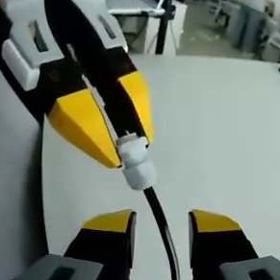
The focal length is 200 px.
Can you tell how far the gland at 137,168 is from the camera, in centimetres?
11.8 cm
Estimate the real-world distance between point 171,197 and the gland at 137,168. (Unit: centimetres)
18.4 cm
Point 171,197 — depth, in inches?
11.1 in
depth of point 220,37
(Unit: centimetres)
342.0 cm
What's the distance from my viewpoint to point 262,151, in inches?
14.4 in
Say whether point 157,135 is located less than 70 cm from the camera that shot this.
yes
